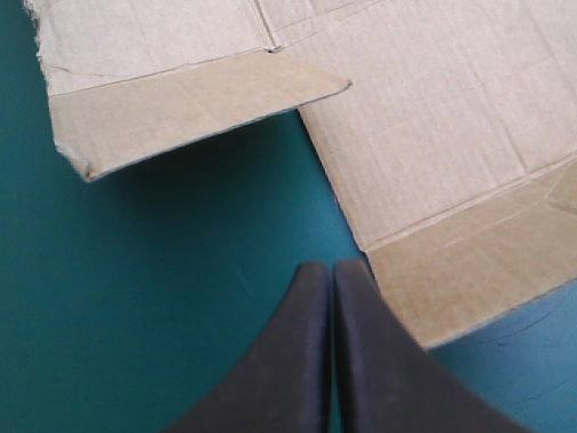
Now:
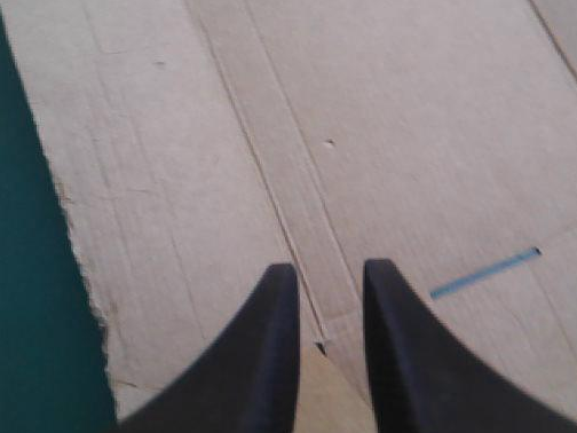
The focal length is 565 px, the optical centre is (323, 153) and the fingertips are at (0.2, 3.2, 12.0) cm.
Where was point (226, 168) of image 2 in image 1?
out of view
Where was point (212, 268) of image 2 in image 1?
out of view
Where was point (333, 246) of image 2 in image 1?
out of view
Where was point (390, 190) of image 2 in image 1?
out of view
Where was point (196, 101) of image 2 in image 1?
out of view
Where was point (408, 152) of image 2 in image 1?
out of view
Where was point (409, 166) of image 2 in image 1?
out of view
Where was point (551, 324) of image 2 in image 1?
[516, 9]
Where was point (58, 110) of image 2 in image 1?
out of view
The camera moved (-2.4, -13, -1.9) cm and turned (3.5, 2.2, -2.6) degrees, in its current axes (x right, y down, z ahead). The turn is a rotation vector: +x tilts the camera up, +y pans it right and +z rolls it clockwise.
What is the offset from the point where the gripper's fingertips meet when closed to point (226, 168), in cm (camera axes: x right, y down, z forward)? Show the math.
In image 1: out of view, so can't triangulate
Estimated depth ≈ 30.9 cm
Right of the camera = (x - centre x) × depth / focal length = (226 - 323) × 30.9 / 565 = -5.3 cm
Down from the camera = (y - centre y) × depth / focal length = (168 - 153) × 30.9 / 565 = 0.8 cm
From the fingertips = (right, down, depth) - fingertips = (-5.3, 0.8, 30.9) - (0.2, 3.2, 12.0) = (-5.5, -2.4, 18.9) cm
Is that point where the fingertips would close? no
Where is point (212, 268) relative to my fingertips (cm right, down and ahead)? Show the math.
In image 1: out of view, so can't triangulate
Estimated depth ≈ 29.4 cm
Right of the camera = (x - centre x) × depth / focal length = (212 - 323) × 29.4 / 565 = -5.8 cm
Down from the camera = (y - centre y) × depth / focal length = (268 - 153) × 29.4 / 565 = 6.0 cm
From the fingertips = (right, down, depth) - fingertips = (-5.8, 6.0, 29.4) - (0.2, 3.2, 12.0) = (-6.0, 2.8, 17.4) cm
Is that point where the fingertips would close? no
